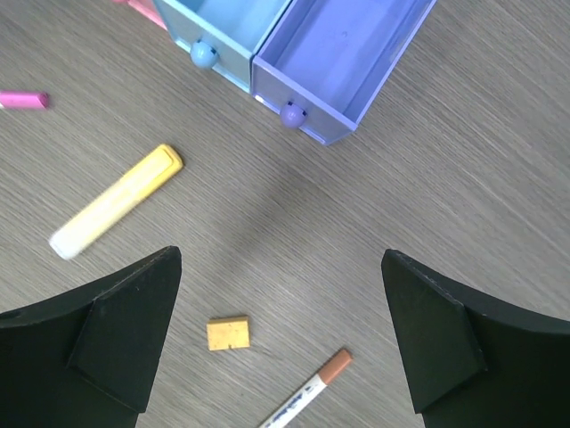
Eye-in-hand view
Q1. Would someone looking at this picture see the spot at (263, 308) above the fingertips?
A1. No.

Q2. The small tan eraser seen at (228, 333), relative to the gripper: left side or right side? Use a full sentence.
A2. Measured against the claw, the small tan eraser seen at (228, 333) lies left.

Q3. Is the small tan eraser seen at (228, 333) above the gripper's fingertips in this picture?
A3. No.

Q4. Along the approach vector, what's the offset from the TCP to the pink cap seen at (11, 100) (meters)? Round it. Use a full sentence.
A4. The pink cap seen at (11, 100) lies ahead of the gripper tips, along the gripper axis, by 0.15 m.

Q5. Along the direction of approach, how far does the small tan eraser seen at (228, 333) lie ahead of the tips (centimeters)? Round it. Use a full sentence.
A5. To be level with the small tan eraser seen at (228, 333), the gripper must still advance 2 cm.

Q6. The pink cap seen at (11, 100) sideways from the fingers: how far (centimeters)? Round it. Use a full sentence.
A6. The arm's lateral step to align the jaws with the pink cap seen at (11, 100) is 21 cm to the left.

